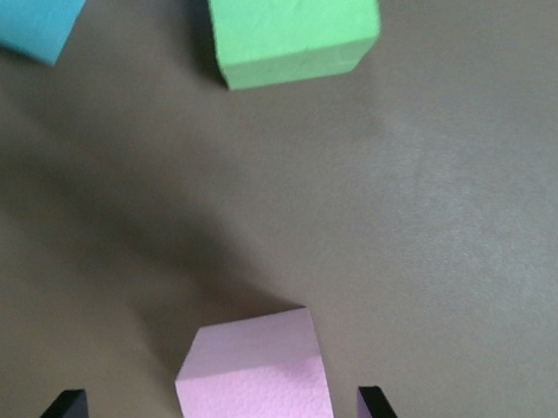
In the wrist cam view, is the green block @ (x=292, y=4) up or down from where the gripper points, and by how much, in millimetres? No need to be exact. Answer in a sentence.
In the eye-in-hand camera, the up/down gap between the gripper's aim and the green block @ (x=292, y=4) is 140 millimeters up.

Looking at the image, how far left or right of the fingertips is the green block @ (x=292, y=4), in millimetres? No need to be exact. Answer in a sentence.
Measured left/right from the fingertips, the green block @ (x=292, y=4) sits 25 millimeters to the right.

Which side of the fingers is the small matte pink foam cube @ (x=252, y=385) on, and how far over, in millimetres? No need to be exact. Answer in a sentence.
The side offset from the fingertips to the small matte pink foam cube @ (x=252, y=385) works out to 10 millimeters to the right.

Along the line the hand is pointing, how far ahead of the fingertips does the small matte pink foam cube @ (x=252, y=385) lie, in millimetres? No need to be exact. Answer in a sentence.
To be level with the small matte pink foam cube @ (x=252, y=385), the gripper must still advance 11 millimeters.

